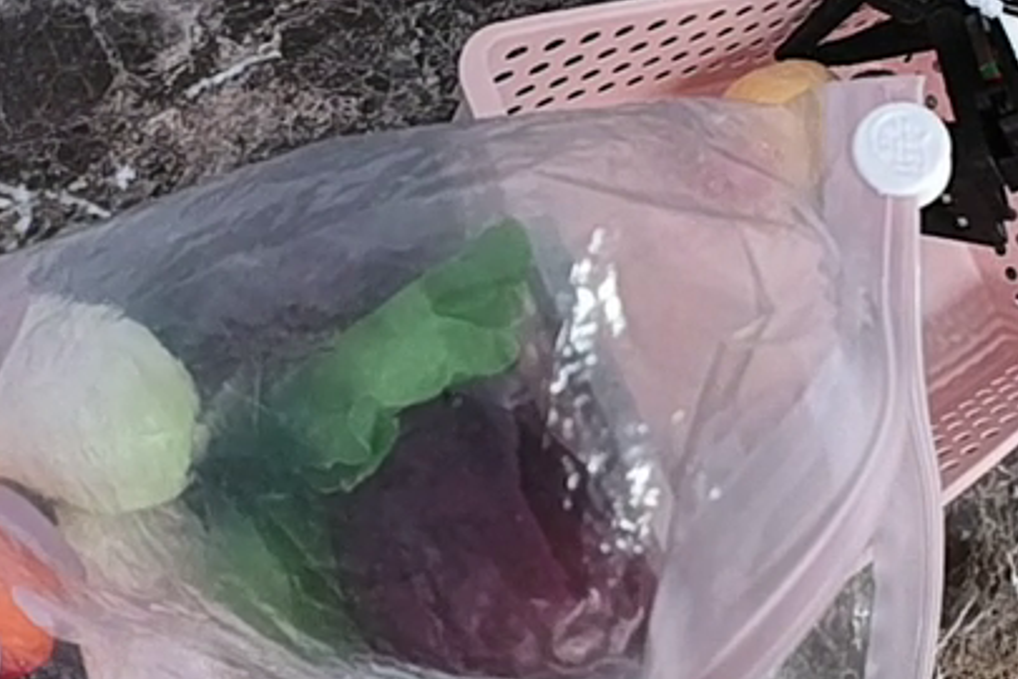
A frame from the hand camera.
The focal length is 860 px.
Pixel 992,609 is 0 cm above the table.
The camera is 31 cm above the table.
